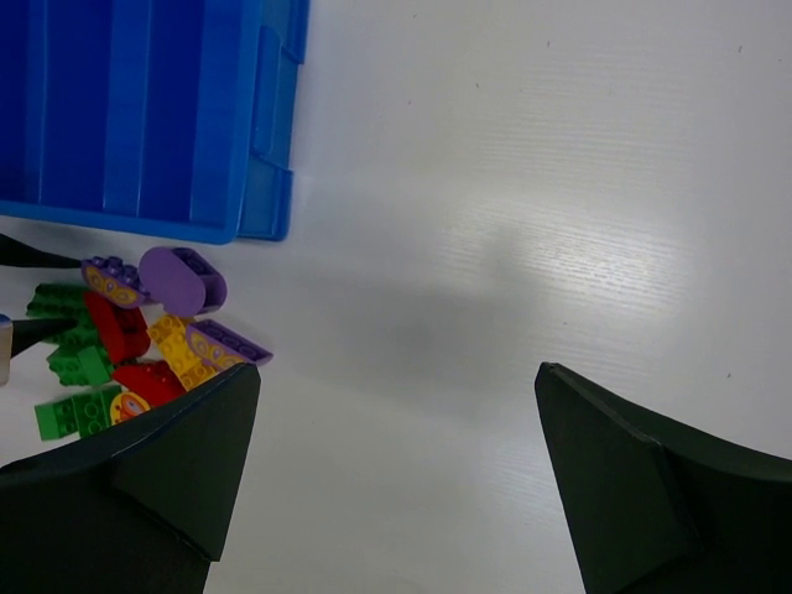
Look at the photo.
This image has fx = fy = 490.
1. Which side of the image, left or right, is farther from the green brick @ (x=56, y=417)? Answer in JSON.
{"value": "right"}
2. When the wrist drifts left in the image from above the purple brick @ (x=220, y=347), is it going away from or toward the green brick @ (x=56, y=417)? Answer in JSON.
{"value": "toward"}
3. Is the blue tray @ (x=146, y=110) closer to the image's left edge than to its right edge? Answer in JSON.
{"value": "yes"}
